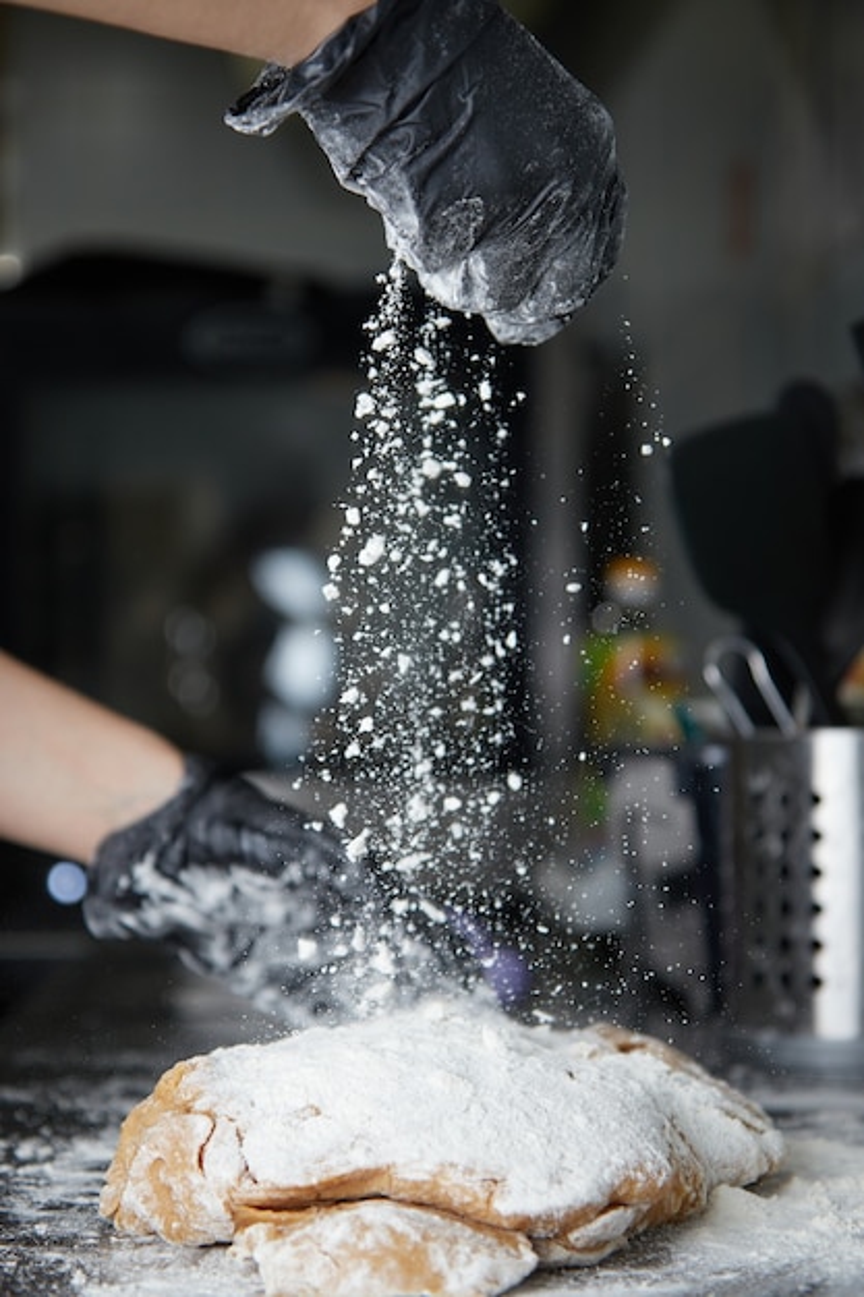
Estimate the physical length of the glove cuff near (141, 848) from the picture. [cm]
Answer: around 9 centimeters
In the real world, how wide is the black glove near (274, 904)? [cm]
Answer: around 8 centimeters
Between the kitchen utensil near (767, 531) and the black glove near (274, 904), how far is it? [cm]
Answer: around 36 centimeters
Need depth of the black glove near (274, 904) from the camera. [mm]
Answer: around 1085 millimeters
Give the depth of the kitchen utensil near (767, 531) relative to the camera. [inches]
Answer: around 51 inches
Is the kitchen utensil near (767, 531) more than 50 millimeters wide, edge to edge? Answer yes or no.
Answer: yes
